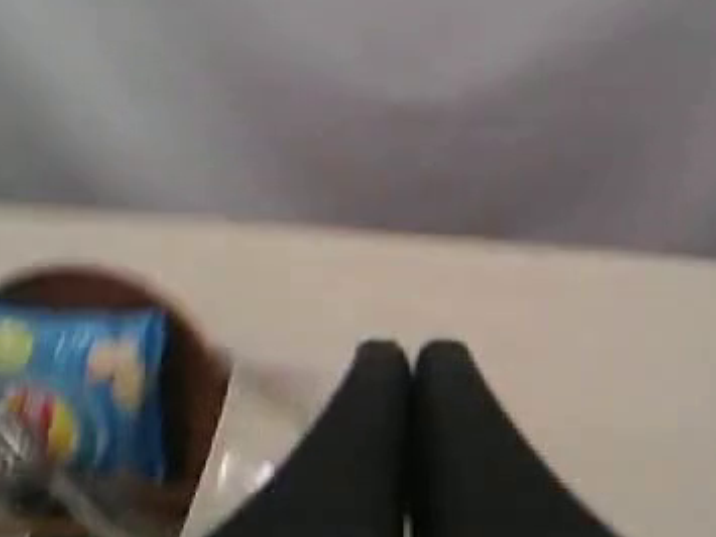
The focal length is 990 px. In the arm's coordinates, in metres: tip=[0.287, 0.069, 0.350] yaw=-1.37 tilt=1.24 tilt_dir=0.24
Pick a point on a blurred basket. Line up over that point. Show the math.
Blurred basket: pixel (23, 527)
Going straight down, the gripper lands: below the image
Gap right in the image: about -0.195 m
Gap up in the image: about 0.181 m
Image right, in the arm's axes = (cos(yaw), sin(yaw)) = (cos(-1.37), sin(-1.37)) = (0.199, -0.980)
Image up, in the arm's axes = (-sin(yaw), cos(yaw)) = (0.980, 0.199)
Move = gap right * image right + gap up * image up = -0.195 * (0.199, -0.980) + 0.181 * (0.980, 0.199) = (0.139, 0.227) m
Target = tip + move = (0.287, 0.069) + (0.139, 0.227) = (0.426, 0.296) m
Length of the move = sqrt(0.139^2 + 0.227^2) = 0.266 m
Lined up already (within 0.02 m)? 0.266 >= 0.02, so no
